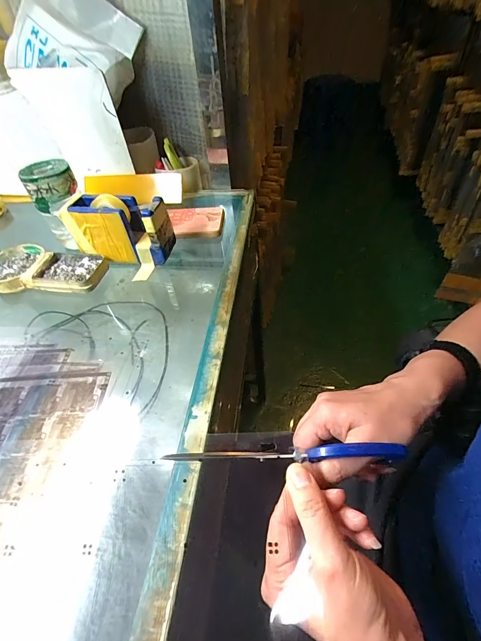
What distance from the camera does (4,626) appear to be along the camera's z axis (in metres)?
0.200

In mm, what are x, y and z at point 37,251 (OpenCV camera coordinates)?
(-309, -104, 476)

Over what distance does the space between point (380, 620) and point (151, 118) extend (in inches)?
29.83

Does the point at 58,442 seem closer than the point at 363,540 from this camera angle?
No

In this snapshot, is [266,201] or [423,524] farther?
[266,201]

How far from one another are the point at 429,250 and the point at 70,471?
192.8cm

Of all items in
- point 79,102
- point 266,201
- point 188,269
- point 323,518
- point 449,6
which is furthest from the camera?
point 449,6

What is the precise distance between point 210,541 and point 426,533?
403 millimetres

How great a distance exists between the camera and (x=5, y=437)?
286 millimetres

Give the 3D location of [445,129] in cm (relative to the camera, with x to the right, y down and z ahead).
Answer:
(89.1, -83.1, 136.3)

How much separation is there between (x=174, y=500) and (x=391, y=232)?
1810mm

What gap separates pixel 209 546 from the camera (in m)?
0.570

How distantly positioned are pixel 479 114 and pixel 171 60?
51.46 inches

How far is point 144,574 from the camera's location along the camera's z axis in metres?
0.214

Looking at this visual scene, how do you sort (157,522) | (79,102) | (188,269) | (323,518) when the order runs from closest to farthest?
(323,518)
(157,522)
(79,102)
(188,269)

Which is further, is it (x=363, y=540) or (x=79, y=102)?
(x=79, y=102)

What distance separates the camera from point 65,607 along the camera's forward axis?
204 millimetres

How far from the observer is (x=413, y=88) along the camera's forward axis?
1663 mm

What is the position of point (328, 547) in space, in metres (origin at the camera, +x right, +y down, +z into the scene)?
(0.052, 0.134, 0.186)

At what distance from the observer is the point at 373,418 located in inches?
9.60

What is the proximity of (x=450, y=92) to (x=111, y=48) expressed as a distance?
5.173 ft

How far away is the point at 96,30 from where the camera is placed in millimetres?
518

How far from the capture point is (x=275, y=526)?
21.6 centimetres
